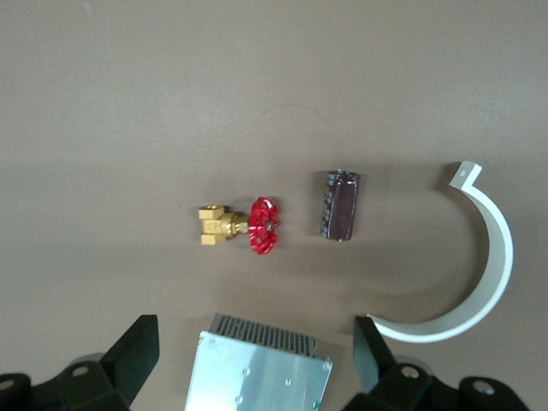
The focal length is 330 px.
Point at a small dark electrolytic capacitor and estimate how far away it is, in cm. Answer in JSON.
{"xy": [343, 183], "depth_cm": 29.4}
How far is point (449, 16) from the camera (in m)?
0.286
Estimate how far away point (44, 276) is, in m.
0.352
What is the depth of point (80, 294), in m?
0.355
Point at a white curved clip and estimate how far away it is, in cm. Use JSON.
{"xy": [459, 320], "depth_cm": 32.0}
